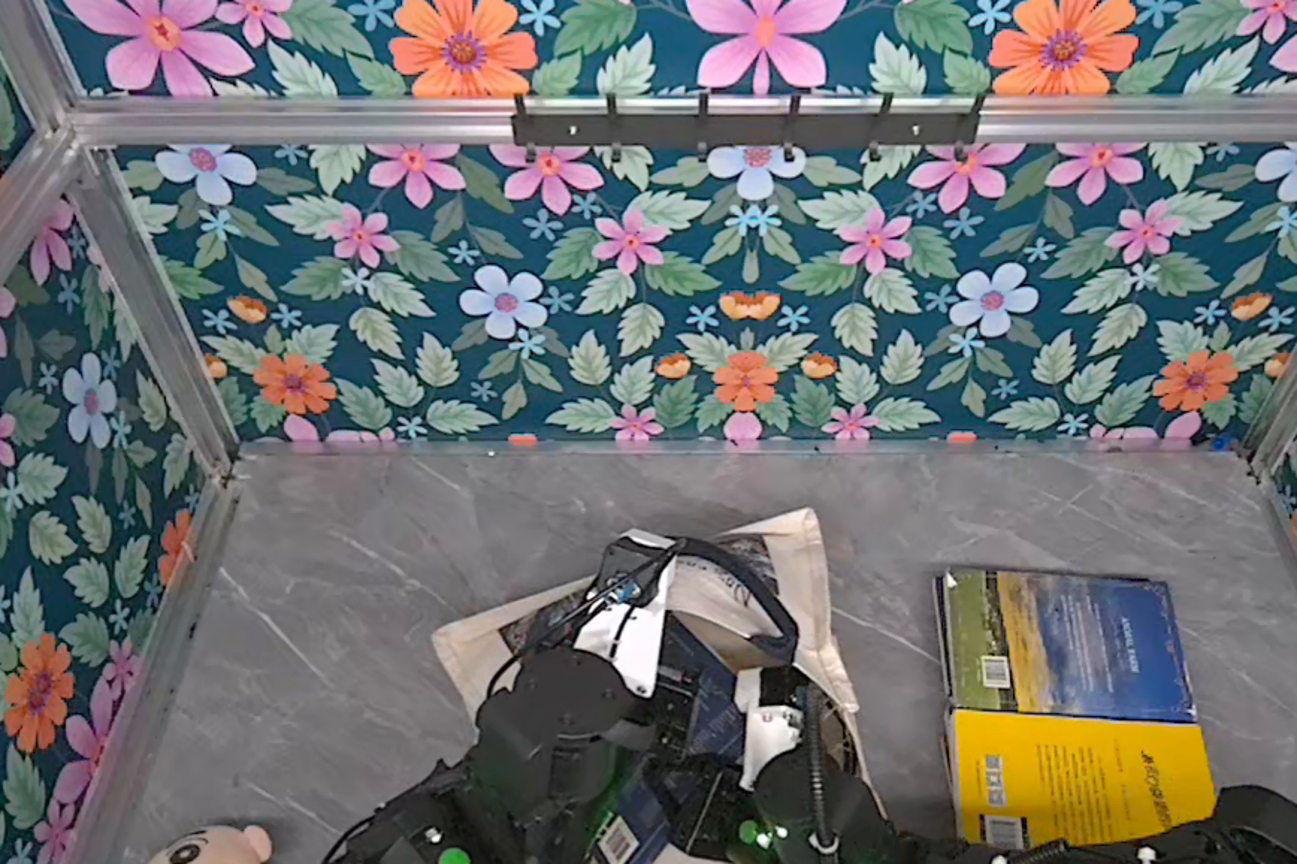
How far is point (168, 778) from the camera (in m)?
0.981
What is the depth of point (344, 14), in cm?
89.1
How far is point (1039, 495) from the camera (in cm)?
119.3
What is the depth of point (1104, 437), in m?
1.262
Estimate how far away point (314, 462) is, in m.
1.230
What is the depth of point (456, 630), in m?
0.904
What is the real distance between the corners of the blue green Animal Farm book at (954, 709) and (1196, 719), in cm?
20.9
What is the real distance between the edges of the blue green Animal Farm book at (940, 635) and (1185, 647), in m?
0.220
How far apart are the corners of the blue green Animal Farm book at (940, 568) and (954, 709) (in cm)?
13.8
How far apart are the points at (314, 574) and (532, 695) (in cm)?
66.0
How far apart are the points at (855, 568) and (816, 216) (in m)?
0.351
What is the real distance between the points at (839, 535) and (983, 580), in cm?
18.1
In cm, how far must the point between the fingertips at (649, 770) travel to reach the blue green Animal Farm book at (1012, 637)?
36.7
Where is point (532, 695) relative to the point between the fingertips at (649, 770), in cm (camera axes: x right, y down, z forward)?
-4.6, -10.1, -31.7
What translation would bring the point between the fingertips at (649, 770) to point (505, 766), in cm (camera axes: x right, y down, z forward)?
-5.6, -6.9, -33.2
